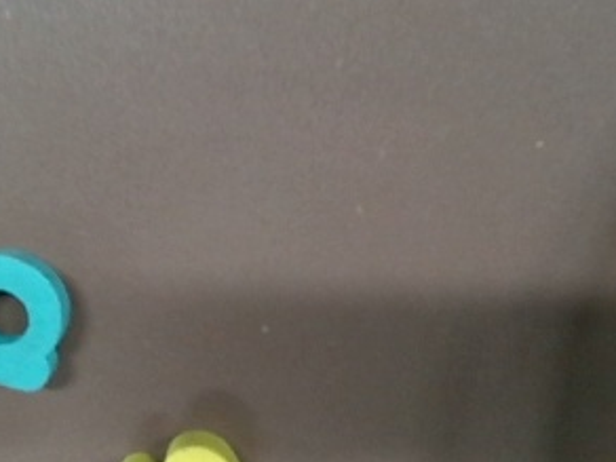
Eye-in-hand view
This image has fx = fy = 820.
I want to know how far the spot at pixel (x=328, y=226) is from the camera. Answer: About 0.156 m.
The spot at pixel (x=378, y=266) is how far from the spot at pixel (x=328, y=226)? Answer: About 0.012 m.
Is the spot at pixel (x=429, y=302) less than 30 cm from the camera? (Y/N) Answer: Y.
